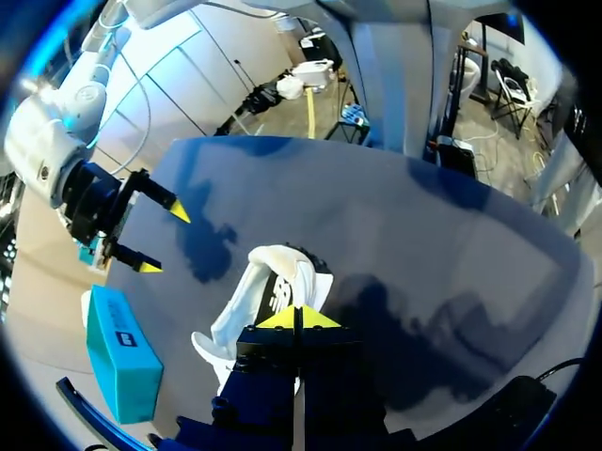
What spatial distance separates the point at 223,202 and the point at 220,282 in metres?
0.179

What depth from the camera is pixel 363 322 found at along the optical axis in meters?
0.241

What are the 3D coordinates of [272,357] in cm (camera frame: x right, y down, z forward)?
(-1.1, 5.3, 7.1)

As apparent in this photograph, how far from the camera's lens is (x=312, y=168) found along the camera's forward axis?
0.369 m

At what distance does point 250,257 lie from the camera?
208 millimetres

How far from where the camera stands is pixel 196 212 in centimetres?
44.8

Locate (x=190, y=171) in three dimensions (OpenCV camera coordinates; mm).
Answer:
(-343, -186, 541)

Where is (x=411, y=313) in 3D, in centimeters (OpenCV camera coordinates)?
(15.2, 11.2, 22.1)

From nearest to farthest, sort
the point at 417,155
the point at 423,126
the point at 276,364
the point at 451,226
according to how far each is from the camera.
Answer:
the point at 276,364
the point at 451,226
the point at 423,126
the point at 417,155

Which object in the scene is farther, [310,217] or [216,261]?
[216,261]

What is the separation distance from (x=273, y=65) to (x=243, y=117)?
881mm

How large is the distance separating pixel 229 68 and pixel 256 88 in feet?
1.437

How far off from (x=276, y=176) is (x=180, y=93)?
6.361 ft

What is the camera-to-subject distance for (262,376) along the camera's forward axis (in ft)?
0.200

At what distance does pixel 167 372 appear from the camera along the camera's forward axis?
30.9 centimetres

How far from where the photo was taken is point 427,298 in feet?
0.722

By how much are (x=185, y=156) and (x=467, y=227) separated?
815 millimetres

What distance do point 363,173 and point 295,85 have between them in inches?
82.19

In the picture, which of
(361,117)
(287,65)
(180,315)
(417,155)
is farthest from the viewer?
(287,65)

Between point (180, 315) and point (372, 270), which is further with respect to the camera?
point (180, 315)

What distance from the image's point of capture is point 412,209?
0.273 metres

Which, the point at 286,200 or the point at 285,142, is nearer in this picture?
the point at 286,200

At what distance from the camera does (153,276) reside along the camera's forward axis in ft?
1.423
